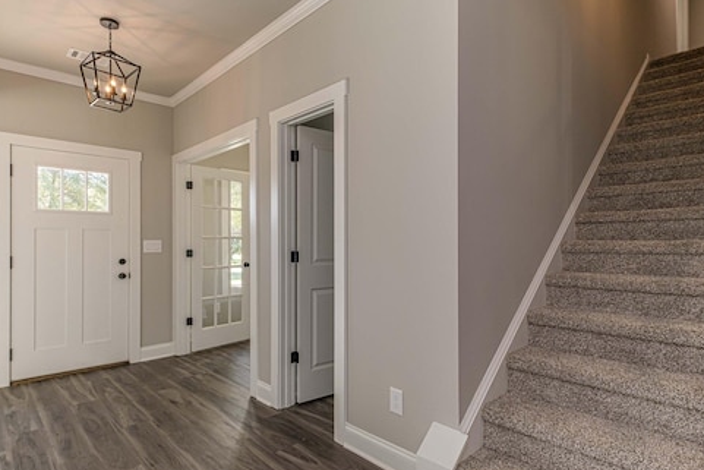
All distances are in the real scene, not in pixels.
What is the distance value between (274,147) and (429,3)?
1.43 m

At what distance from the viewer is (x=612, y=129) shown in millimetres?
3459

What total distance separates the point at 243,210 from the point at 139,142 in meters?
1.30

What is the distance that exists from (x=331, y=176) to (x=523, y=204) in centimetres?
146

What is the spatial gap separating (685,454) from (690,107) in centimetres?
285

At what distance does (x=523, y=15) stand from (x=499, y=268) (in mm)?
1391

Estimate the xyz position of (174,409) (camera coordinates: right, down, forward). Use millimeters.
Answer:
(-1246, 1225, 3028)

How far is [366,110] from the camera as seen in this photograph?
2.42 metres

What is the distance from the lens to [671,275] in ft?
7.90

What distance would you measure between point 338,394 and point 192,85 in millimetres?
3207

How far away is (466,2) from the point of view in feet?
6.66

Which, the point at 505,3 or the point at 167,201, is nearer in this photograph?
the point at 505,3

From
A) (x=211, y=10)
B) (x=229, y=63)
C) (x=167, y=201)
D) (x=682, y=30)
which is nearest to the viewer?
(x=211, y=10)

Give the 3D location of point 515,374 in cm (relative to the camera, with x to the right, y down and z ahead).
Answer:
(83, 71, 222)

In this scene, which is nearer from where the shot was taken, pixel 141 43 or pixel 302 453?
pixel 302 453

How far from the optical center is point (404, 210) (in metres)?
2.21

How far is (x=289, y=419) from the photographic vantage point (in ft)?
9.42

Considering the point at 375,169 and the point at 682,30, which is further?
the point at 682,30

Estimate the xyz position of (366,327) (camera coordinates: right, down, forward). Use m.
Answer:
(0.08, 0.51, 2.41)

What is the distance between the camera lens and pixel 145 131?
14.4 ft

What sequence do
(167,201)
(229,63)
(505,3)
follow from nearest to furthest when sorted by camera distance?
(505,3)
(229,63)
(167,201)

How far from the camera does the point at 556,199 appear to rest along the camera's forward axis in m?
2.73

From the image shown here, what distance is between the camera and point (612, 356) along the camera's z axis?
2.16m
